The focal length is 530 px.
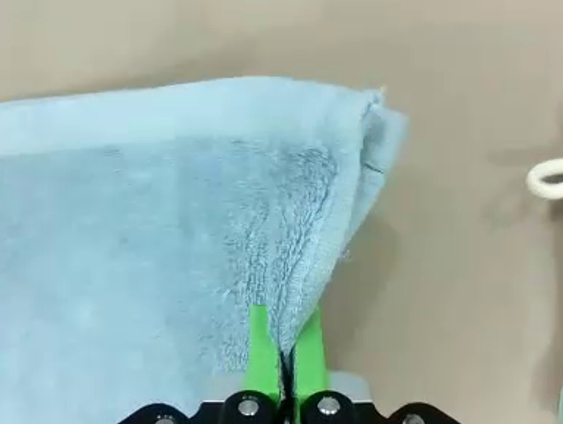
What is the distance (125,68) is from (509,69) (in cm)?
15.8

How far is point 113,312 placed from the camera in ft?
0.643

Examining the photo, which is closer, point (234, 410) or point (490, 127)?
point (234, 410)

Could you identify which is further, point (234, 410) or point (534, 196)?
point (534, 196)

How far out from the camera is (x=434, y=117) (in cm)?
20.7

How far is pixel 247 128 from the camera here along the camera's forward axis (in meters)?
0.179

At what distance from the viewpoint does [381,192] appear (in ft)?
0.693

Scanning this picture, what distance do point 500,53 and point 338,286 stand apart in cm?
11.9

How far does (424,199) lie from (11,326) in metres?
0.178

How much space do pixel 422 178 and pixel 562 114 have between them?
2.80 inches

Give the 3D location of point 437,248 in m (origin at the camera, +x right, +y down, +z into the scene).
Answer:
(0.065, 0.015, 0.215)

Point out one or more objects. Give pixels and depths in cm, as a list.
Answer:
- cloth [65, 277]: 19.4 cm

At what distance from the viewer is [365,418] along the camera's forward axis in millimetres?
103

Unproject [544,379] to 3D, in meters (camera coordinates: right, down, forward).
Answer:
(0.126, 0.080, 0.225)

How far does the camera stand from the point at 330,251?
138mm

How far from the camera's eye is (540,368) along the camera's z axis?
0.224m

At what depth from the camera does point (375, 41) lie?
20.2 cm

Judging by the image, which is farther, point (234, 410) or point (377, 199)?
point (377, 199)
